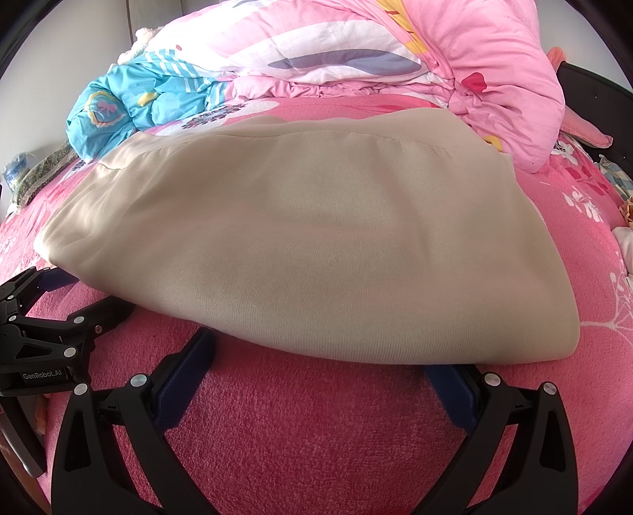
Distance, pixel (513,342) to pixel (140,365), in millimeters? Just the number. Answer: 170
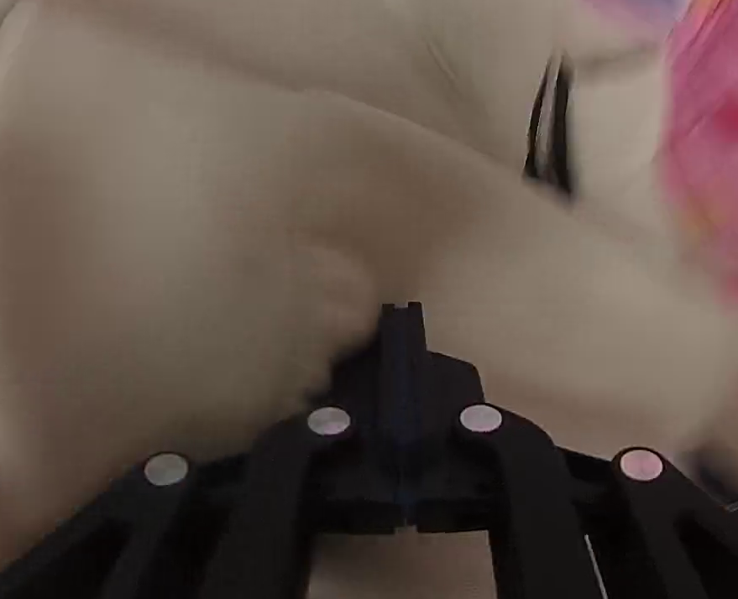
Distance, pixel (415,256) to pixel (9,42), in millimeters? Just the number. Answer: 103
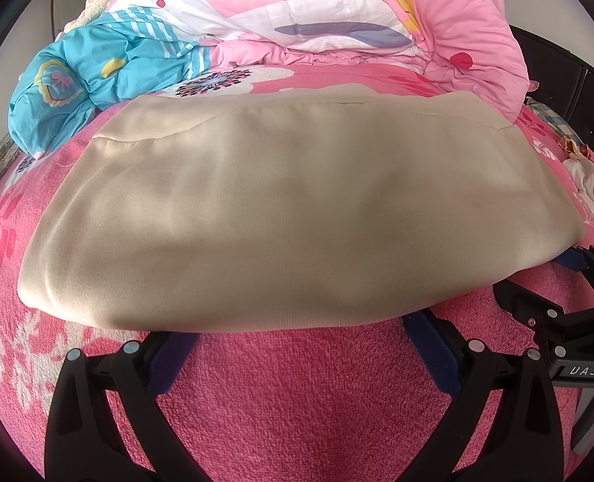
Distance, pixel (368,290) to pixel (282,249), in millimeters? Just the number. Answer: 37
